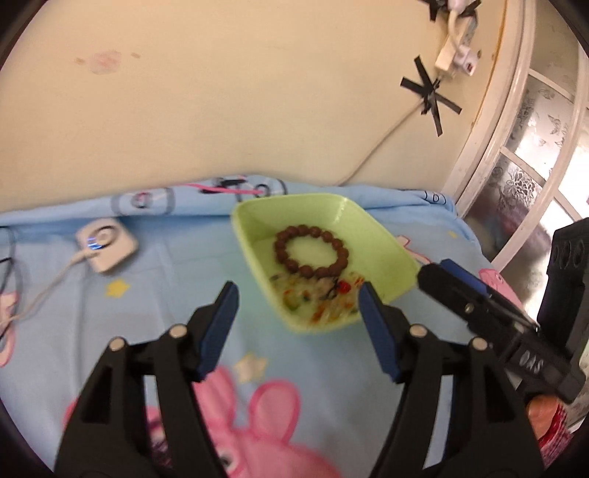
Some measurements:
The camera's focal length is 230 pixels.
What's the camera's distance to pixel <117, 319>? 15.2 cm.
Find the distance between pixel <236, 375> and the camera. 15.5 cm.
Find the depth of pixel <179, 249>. 23.6 cm.
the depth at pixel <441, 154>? 45.0 cm.
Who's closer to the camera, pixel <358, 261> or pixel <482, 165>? Pixel <358, 261>.
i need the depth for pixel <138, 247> 22.0 cm.
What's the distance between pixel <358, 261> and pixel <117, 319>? 28.8 cm.
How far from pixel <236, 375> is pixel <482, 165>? 71.4 cm.
